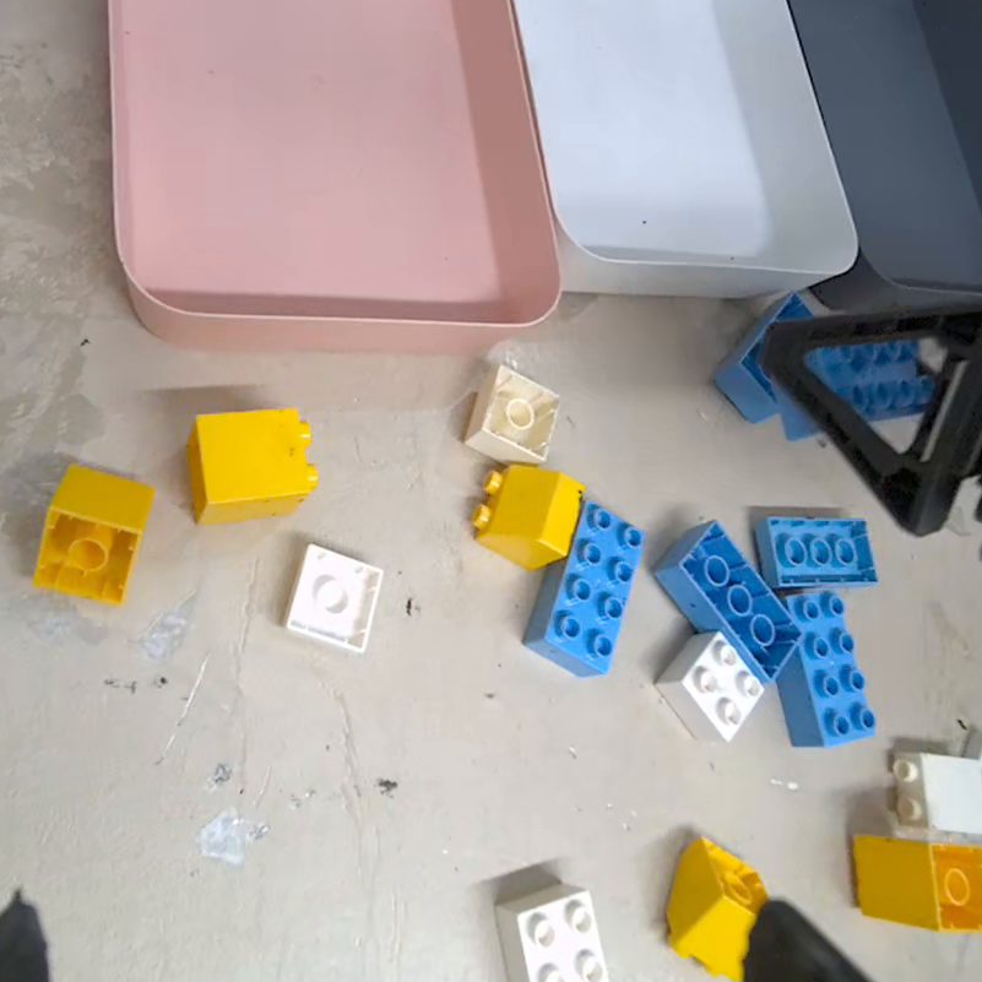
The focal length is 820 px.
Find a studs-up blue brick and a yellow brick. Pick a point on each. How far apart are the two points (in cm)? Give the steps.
Studs-up blue brick: pixel (584, 591), depth ~ 34.6 cm
Yellow brick: pixel (527, 519), depth ~ 34.1 cm
Gap across the image ~ 3.8 cm
Depth gap = 34.6 - 34.1 = 0.5 cm
Straight-line distance = sqrt(gap across the image**2 + depth gap**2) = sqrt(3.8**2 + 0.5**2) = 3.8 cm
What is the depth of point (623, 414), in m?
0.404
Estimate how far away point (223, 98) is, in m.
0.374
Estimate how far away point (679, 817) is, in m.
0.355
